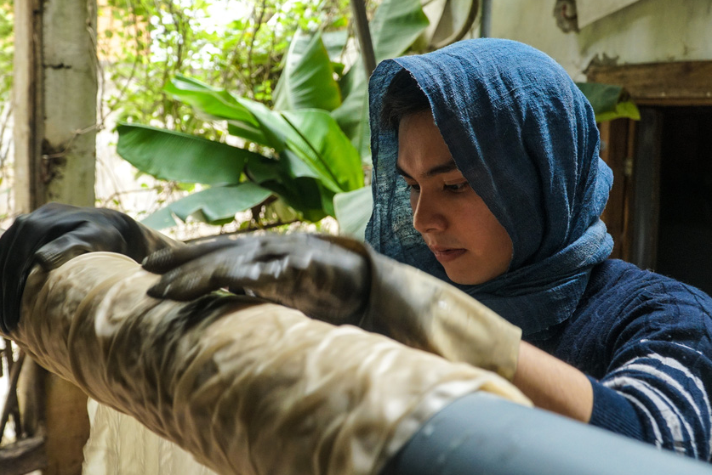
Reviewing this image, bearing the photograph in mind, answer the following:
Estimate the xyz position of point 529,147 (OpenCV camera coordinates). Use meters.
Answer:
(0.30, -0.15, 1.23)

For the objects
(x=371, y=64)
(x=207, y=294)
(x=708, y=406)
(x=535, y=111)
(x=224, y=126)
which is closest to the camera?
(x=207, y=294)

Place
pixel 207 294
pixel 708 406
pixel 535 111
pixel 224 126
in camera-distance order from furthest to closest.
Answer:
pixel 224 126
pixel 535 111
pixel 708 406
pixel 207 294

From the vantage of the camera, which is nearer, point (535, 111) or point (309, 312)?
point (309, 312)

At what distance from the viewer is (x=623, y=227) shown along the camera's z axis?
3404 mm

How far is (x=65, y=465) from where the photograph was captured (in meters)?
3.46

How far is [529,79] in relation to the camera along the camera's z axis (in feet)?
3.99

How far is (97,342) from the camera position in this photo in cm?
47

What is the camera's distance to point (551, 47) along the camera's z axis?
11.9 feet

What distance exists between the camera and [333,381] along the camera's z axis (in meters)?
0.33

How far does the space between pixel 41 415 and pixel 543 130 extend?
302 centimetres

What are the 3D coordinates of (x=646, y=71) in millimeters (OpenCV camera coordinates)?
(1216, -697, 3049)

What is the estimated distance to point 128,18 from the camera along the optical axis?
393cm

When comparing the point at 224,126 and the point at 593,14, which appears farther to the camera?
the point at 224,126

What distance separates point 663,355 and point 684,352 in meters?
0.03

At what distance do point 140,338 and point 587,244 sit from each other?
993 millimetres

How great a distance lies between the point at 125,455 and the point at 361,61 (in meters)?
3.04

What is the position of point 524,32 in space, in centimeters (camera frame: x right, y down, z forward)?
(89, -109, 382)

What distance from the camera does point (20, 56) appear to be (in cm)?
307

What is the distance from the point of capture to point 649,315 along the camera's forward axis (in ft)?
3.51

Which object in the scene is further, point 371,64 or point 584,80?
point 584,80

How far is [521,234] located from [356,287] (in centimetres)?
79

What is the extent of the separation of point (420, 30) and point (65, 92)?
168 centimetres
